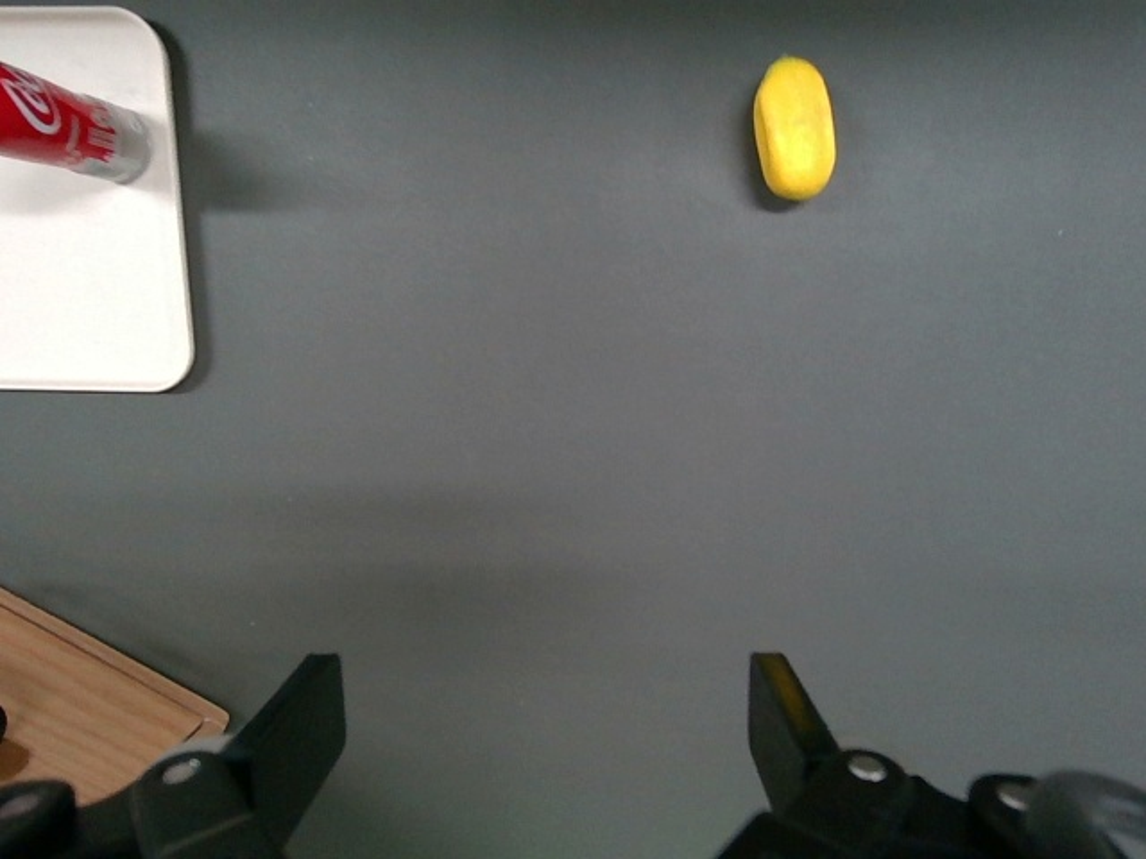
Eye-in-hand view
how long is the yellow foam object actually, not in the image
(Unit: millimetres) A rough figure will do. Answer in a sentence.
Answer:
The real-world length of the yellow foam object comes to approximately 83 millimetres.
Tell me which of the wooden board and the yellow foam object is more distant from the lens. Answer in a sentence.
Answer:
When the wooden board and the yellow foam object are compared by camera distance, the farther is the wooden board.
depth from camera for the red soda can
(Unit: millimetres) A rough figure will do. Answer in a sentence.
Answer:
In camera coordinates, the red soda can has a depth of 405 millimetres.
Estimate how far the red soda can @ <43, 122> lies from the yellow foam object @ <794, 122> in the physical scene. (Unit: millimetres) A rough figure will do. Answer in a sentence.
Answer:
Taking depth into account, the yellow foam object @ <794, 122> and the red soda can @ <43, 122> are 448 millimetres apart.
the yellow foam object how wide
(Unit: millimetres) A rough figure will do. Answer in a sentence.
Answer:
From the image, the width of the yellow foam object is estimated at 48 millimetres.
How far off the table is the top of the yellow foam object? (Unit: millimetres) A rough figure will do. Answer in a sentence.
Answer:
The top of the yellow foam object is 51 millimetres above the table.
